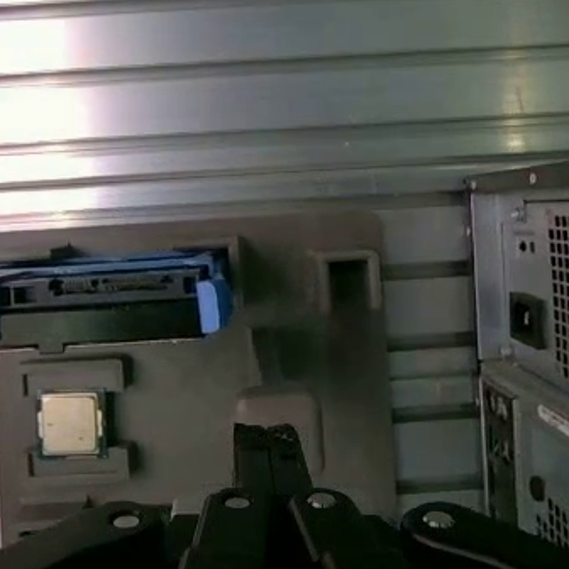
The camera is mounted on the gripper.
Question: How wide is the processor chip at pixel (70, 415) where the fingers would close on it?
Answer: Something like 3.4 centimeters.

